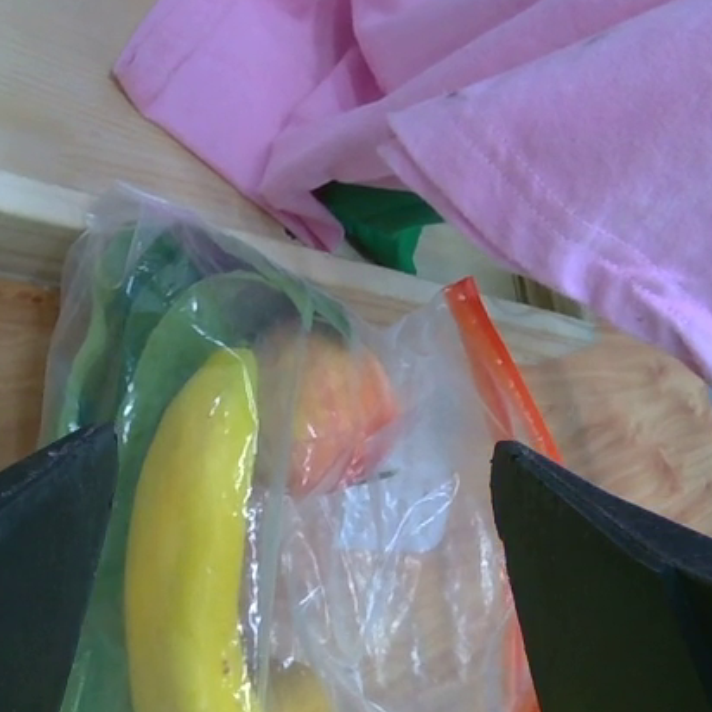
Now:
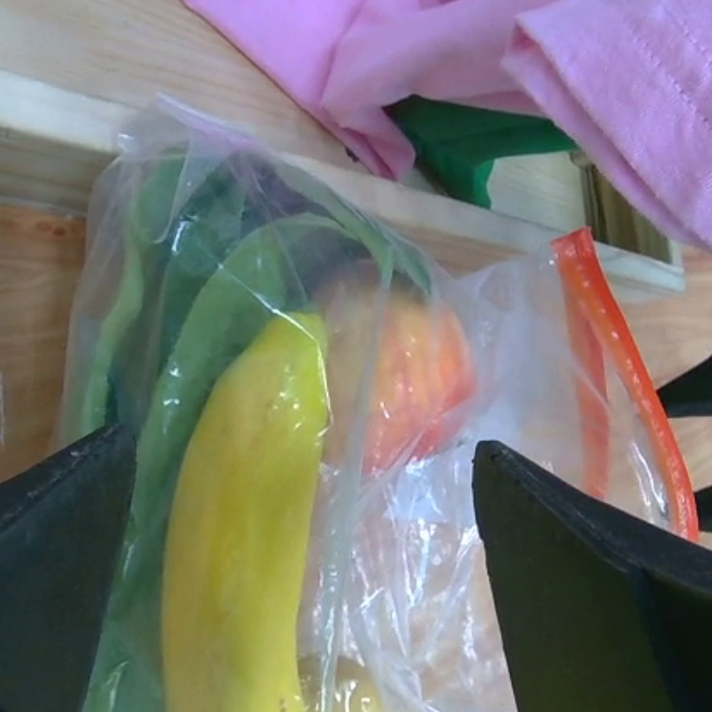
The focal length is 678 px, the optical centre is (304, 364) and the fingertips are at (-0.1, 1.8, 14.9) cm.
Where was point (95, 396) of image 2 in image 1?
[69, 415]
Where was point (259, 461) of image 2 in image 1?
[201, 461]
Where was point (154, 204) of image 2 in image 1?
[113, 262]
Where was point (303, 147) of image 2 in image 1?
[244, 226]
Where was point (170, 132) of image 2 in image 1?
[127, 211]
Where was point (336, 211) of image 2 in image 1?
[263, 269]
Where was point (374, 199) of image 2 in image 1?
[305, 265]
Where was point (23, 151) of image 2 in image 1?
[9, 230]
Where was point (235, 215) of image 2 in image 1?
[181, 273]
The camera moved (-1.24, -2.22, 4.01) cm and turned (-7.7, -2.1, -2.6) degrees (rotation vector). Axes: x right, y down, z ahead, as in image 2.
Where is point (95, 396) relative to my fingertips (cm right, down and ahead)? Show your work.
In image 1: (69, 415)
Lens distortion: small
Corrected for the turn = (69, 415) rotated by (7.7, 2.1, 2.6) degrees = (97, 314)
Shift in y = 314 - 396 = -82 px
Pixels from centre = 314 - 364 = -50 px
Depth = (focal length * move down - pixels from centre * move ahead) / shift = (678 * (-2.22) - (-50) * 4.01) / (-82) = (-1505.16 - (-200.5)) / (-82) = -1304.66 / (-82) = 15.9 cm
Right of the camera = (x - centre x) * depth / focal length = (95 - 304) * 15.9 / 678 = -4.9 cm
Down from the camera = (y - centre y) * depth / focal length = (396 - 364) * 15.9 / 678 = 0.8 cm
Offset = (right, down, depth) - fingertips = (-4.9, 0.8, 15.9) - (-0.1, 1.8, 14.9) = (-4.8, -1.0, 1.0) cm
Between the fingers? maybe
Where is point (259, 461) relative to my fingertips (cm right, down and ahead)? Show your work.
In image 1: (201, 461)
Lens distortion: small
Corrected for the turn = (201, 461) rotated by (7.7, 2.1, 2.6) degrees = (225, 365)
Shift in y = 365 - 461 = -96 px
Pixels from centre = 365 - 364 = 1 px
Depth = (focal length * move down - pixels from centre * move ahead) / shift = (678 * (-2.22) - 1 * 4.01) / (-96) = (-1505.16 - 4.01) / (-96) = -1509.17 / (-96) = 15.7 cm
Right of the camera = (x - centre x) * depth / focal length = (259 - 304) * 15.7 / 678 = -1.0 cm
Down from the camera = (y - centre y) * depth / focal length = (461 - 364) * 15.7 / 678 = 2.2 cm
Offset = (right, down, depth) - fingertips = (-1.0, 2.2, 15.7) - (-0.1, 1.8, 14.9) = (-0.9, 0.4, 0.8) cm
Between the fingers? yes
